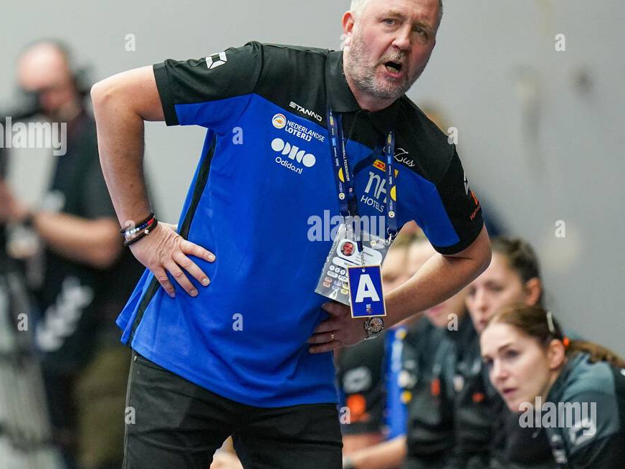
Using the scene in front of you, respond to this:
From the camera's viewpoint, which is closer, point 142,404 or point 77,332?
point 142,404

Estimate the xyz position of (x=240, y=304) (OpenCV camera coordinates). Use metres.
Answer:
(-0.14, 0.13, 4.36)

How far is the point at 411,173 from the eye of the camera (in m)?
4.62

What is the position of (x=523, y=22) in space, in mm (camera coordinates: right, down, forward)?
(755, -758, 8172)

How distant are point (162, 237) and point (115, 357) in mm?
4176

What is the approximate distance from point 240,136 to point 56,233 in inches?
166

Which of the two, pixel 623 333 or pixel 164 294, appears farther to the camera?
pixel 623 333

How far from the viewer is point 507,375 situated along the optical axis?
735 cm

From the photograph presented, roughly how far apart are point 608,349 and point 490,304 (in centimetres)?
53

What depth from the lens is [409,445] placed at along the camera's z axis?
27.5 feet

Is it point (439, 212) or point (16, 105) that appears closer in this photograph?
point (439, 212)

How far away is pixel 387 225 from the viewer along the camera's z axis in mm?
4737

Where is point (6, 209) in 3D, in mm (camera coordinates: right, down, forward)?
(-1138, -92, 8527)

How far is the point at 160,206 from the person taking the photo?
28.0 feet

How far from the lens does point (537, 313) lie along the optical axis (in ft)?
24.2

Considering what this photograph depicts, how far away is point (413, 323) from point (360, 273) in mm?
4352

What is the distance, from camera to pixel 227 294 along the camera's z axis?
4357 millimetres

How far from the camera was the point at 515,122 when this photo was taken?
324 inches

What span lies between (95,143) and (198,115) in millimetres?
4202

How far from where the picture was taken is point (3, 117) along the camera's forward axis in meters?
8.52

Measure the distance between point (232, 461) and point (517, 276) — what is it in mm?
1256
